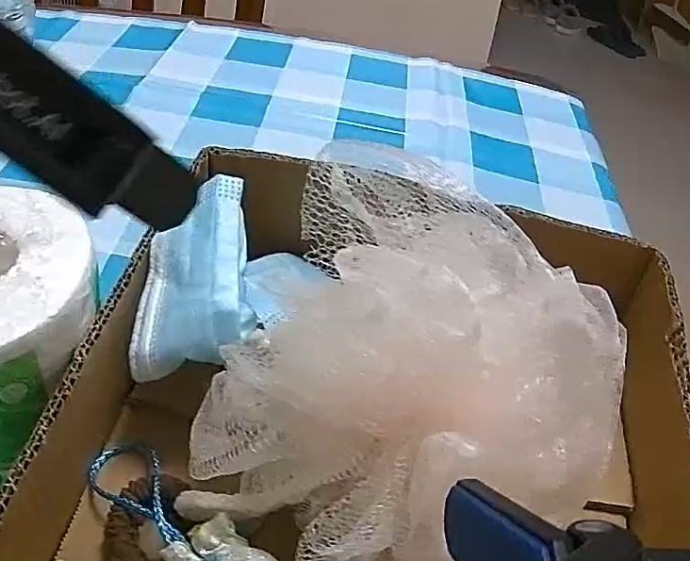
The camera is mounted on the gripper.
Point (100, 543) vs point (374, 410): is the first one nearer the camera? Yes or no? No
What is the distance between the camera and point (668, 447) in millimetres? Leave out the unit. 276
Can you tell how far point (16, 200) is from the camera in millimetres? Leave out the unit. 264
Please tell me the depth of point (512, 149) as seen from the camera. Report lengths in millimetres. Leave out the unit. 546
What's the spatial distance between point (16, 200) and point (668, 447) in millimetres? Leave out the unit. 295
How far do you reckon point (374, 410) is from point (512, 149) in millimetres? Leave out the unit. 389
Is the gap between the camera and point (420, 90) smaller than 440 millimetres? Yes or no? No
